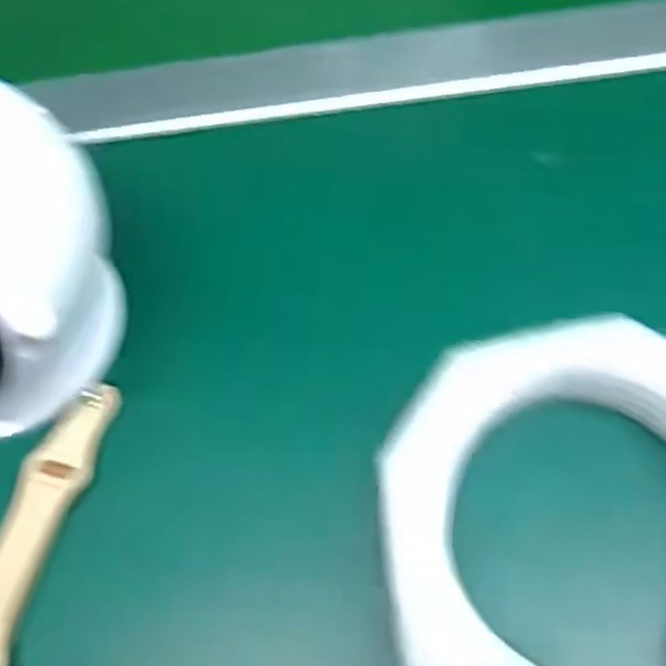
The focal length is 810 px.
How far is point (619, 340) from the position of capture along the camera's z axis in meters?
0.258

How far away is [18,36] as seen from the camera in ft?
2.965

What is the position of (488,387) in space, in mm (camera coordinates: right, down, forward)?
(49, 16, 260)

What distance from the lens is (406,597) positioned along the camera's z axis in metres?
0.238

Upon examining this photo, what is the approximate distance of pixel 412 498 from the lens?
249mm

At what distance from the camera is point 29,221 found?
0.235m

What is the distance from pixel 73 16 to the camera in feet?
3.108

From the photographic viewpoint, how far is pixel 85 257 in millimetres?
263

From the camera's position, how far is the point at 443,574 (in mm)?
245

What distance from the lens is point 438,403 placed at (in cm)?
25.6

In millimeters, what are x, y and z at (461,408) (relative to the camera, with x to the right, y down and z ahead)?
(40, 22, 258)

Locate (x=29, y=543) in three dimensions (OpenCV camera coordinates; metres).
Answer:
(-0.096, 0.064, 0.277)
